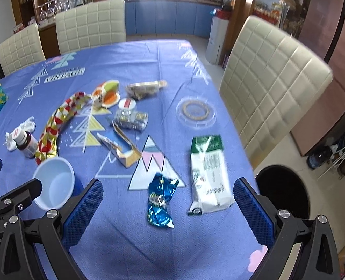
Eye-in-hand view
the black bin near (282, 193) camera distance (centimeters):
40.2
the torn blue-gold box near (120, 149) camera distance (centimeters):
25.1
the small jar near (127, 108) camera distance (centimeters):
32.7
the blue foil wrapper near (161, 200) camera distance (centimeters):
20.7
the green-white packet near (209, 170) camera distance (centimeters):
23.6
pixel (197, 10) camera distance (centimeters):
223.7
